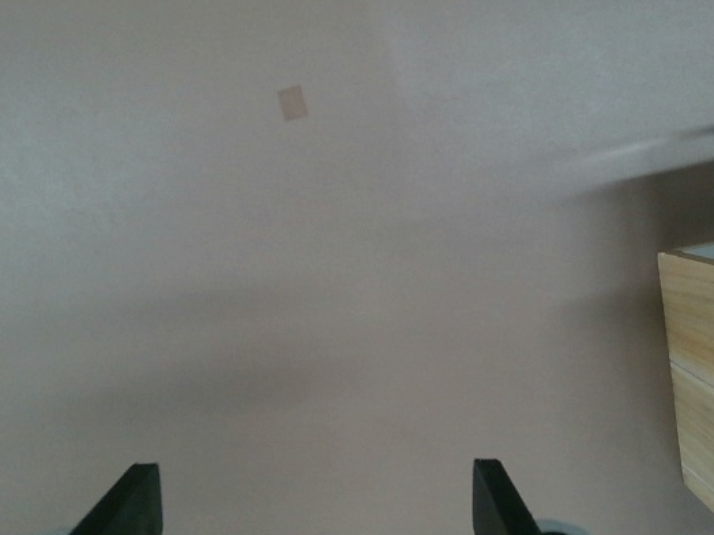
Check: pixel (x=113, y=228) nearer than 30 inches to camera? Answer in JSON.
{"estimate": true}
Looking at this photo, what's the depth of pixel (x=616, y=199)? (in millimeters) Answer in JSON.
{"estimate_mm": 521}
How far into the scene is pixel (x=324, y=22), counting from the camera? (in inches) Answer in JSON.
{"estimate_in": 19.7}
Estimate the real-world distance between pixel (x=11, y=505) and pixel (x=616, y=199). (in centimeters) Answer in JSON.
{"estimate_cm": 73.9}
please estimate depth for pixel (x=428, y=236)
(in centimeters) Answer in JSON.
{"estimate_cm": 53.1}
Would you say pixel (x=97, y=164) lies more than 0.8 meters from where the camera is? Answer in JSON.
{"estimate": false}
